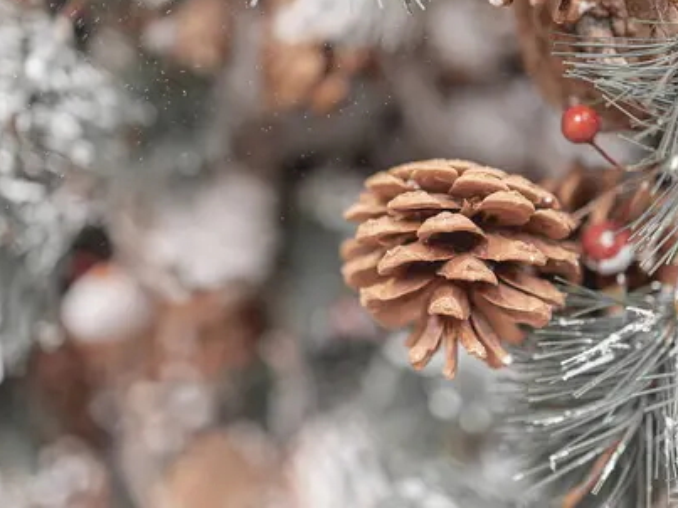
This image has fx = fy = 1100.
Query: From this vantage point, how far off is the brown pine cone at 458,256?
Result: around 288 millimeters
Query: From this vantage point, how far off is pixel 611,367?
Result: around 301 millimeters
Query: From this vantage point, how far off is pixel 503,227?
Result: around 295 millimeters
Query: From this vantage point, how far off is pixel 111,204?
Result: around 415 millimeters
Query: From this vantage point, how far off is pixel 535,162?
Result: around 382 millimeters
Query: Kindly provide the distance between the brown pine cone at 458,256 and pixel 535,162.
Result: around 105 millimeters
